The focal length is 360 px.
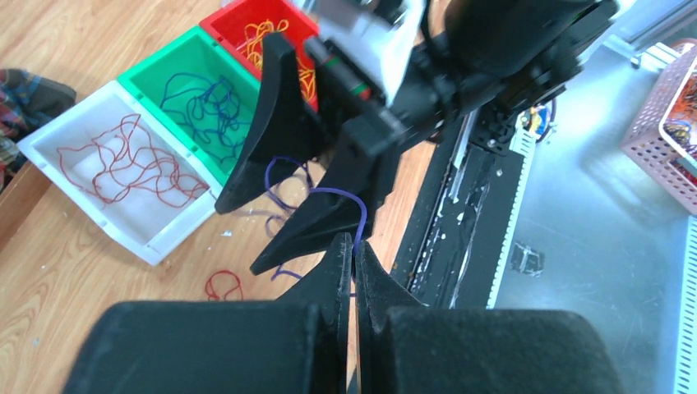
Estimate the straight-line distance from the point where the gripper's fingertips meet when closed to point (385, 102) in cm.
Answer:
7.1

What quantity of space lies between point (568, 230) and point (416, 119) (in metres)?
0.512

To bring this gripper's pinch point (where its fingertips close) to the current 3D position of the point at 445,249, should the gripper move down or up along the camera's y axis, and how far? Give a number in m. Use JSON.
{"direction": "down", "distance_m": 0.054}

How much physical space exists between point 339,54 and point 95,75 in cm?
46.9

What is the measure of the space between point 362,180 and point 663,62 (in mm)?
917

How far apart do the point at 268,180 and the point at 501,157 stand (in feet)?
1.536

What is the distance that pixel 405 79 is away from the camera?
19.8 cm

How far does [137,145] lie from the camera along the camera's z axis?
46.3 cm

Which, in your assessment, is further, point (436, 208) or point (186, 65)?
point (436, 208)

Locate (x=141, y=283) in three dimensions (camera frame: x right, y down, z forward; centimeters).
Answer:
(-26.2, 10.2, 43.2)

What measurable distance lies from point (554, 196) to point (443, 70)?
49.1 cm

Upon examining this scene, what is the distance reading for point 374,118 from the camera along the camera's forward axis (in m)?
0.159

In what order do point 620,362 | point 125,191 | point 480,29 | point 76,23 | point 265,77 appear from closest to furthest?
point 480,29
point 265,77
point 125,191
point 76,23
point 620,362

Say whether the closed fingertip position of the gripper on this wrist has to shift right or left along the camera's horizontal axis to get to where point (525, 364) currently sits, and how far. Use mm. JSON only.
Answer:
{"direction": "right", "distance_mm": 16}

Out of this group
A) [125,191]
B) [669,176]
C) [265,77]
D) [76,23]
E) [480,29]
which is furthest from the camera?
[669,176]

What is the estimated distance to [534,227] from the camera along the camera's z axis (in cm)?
57.4

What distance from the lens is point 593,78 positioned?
688 millimetres

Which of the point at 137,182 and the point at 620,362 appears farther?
the point at 620,362

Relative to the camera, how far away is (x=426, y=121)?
0.208 m

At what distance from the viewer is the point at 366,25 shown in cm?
14.5

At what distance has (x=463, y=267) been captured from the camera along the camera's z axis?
52.9 cm

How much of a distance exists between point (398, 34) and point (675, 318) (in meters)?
0.741

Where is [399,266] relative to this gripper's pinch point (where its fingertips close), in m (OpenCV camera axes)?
(0.065, 0.077, 0.365)

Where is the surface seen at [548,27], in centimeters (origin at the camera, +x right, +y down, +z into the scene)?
(8.9, -8.0, 16.1)

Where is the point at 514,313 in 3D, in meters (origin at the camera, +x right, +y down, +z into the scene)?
(0.016, 0.011, 0.034)

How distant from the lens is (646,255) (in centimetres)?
61.2

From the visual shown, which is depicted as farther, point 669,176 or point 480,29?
point 669,176
